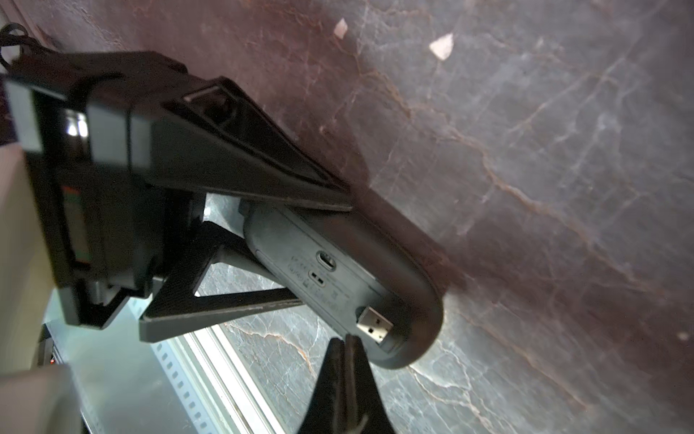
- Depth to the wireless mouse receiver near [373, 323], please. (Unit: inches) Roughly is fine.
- It's roughly 4 inches from the lens.
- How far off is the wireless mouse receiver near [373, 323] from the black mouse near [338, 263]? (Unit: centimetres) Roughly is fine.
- About 3 centimetres apart.
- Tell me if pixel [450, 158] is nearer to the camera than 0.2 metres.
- yes
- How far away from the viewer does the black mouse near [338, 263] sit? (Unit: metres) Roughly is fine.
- That's 0.11 metres.
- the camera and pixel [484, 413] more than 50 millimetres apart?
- yes
